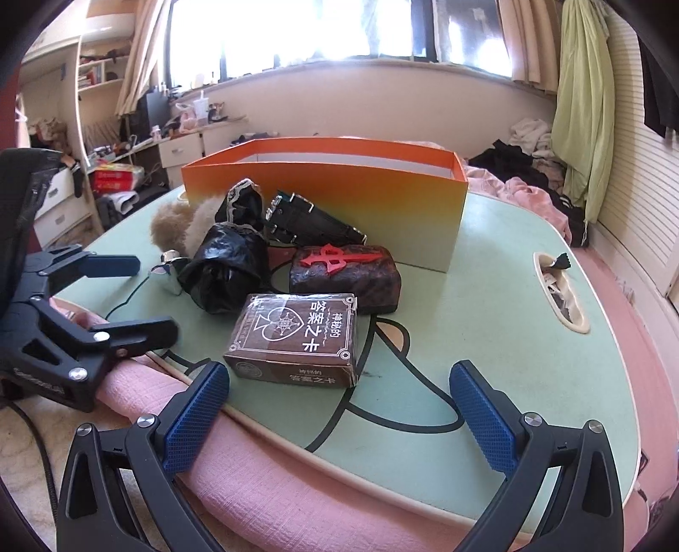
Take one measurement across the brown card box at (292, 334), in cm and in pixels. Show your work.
True size ~ 4.7 cm
Opposite edges: (292, 294), (292, 384)
Size in the image = 384 - 294 = 90 px
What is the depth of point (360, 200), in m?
0.182
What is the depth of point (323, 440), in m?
0.103
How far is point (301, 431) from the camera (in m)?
0.106
